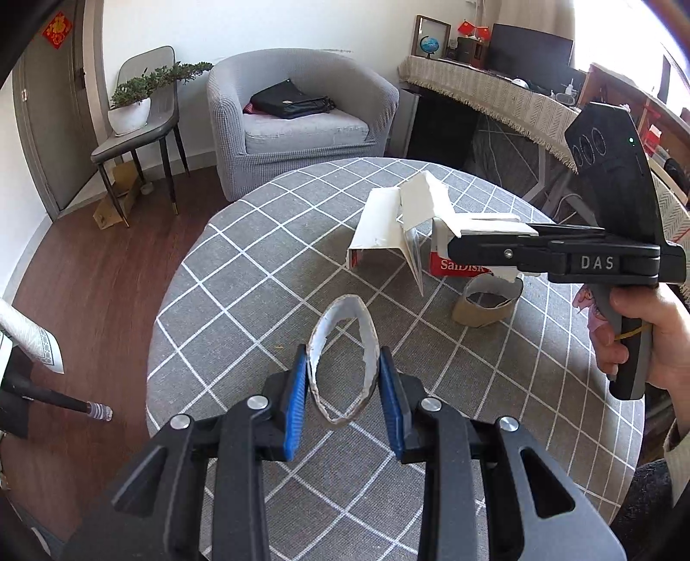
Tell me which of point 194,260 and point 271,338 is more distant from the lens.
point 194,260
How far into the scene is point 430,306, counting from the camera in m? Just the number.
0.176
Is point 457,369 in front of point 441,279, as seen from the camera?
Yes
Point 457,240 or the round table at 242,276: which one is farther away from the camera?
round table at 242,276
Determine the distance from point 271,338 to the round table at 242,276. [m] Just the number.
0.054
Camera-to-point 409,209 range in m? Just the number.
0.163
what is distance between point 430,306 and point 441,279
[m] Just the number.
0.029
